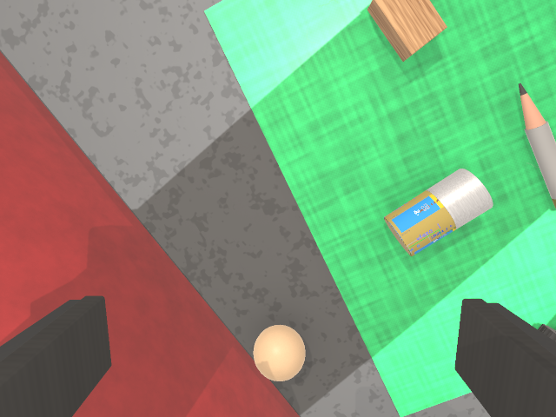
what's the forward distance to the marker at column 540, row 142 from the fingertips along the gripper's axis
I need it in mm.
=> Around 144 mm forward.
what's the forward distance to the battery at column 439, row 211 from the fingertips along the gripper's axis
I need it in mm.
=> Around 127 mm forward.
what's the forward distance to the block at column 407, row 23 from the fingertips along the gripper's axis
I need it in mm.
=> Around 141 mm forward.
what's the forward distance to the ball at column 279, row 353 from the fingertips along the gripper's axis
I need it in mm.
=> Around 128 mm forward.
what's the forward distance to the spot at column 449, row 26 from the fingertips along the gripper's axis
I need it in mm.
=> Around 159 mm forward.
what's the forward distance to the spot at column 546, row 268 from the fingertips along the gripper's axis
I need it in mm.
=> Around 155 mm forward.
